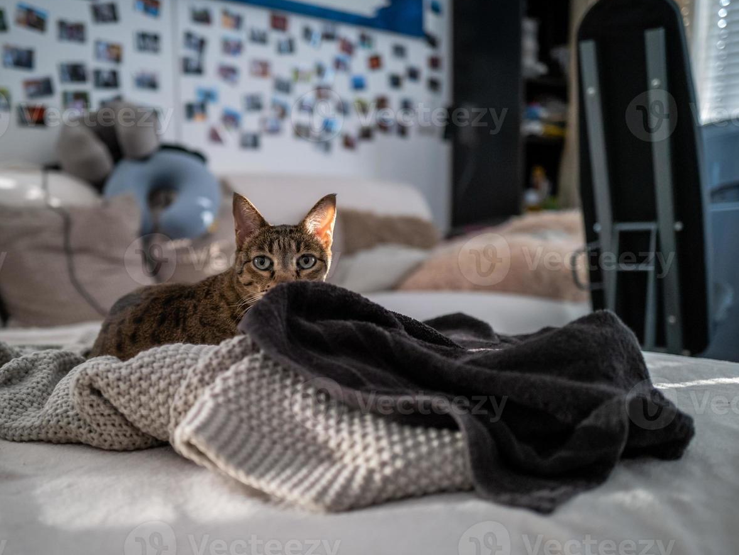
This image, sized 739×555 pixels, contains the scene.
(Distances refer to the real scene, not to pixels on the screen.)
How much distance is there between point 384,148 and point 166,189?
4.99ft

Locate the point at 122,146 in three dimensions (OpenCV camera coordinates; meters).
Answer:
(-0.83, -0.44, 2.04)

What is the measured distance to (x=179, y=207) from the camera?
1919 millimetres

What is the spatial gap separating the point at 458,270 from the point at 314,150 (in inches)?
51.0

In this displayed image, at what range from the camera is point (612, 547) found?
0.48m

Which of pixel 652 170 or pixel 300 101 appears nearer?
pixel 652 170

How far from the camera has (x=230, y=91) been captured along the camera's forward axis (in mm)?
2699

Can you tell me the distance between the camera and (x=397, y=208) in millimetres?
2749

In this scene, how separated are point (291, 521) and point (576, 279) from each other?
55.8 inches

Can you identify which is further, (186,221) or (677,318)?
(186,221)

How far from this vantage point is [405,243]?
8.16ft

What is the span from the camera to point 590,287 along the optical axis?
5.25 feet

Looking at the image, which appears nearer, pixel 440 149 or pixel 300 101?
pixel 300 101

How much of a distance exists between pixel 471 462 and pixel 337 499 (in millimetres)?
120

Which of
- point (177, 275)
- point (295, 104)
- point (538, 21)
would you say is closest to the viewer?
point (177, 275)

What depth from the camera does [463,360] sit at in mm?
662

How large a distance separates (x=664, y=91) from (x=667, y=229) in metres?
0.31

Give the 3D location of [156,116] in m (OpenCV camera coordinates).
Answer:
(-0.79, -0.59, 2.23)

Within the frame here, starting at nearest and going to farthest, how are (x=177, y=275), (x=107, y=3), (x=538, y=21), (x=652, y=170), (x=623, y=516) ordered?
(x=623, y=516) → (x=652, y=170) → (x=177, y=275) → (x=107, y=3) → (x=538, y=21)

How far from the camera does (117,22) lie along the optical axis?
237 centimetres

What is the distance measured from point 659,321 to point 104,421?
1.34m

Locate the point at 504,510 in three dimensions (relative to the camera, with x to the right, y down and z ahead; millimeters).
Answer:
(111, 192, 500)

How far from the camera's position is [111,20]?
2.36 m
